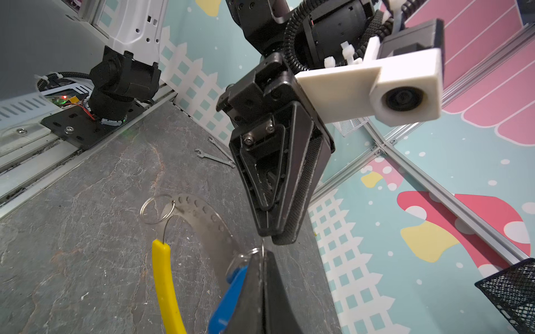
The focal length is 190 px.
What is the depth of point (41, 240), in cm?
22.5
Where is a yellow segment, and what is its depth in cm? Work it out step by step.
Position in the image: (428, 239)
Edges: (412, 250), (441, 227)
Apparent span = sqrt((441 - 412)^2 + (250 - 227)^2) = 37 px
Real span ≈ 9.7 cm
Depth = focal length * real span / apparent span = 190 * 9.7 / 37 = 49.8 cm
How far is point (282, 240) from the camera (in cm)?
11.6
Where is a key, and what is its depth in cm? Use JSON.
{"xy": [201, 154], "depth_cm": 55.1}
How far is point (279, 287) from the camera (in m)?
0.07
